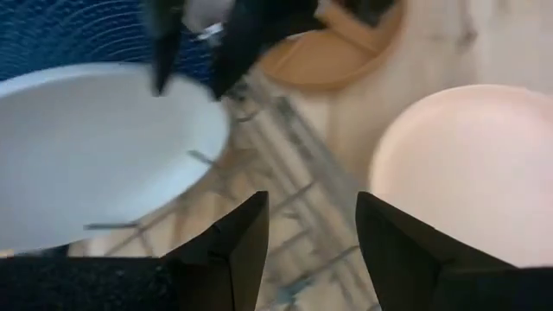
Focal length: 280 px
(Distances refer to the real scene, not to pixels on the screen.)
Tell me the distance between the spot at (x=511, y=215) and the spot at (x=485, y=284). -> Estimated: 25.6 cm.
Now determine: the spot at (x=485, y=284) or the spot at (x=511, y=215), which is farther from the camera? -> The spot at (x=511, y=215) lies farther out.
Depth reading at the spot at (x=520, y=78)? -> About 26.2 cm.
Quick one: depth of the spot at (x=374, y=47)? -> Close to 30.4 cm.
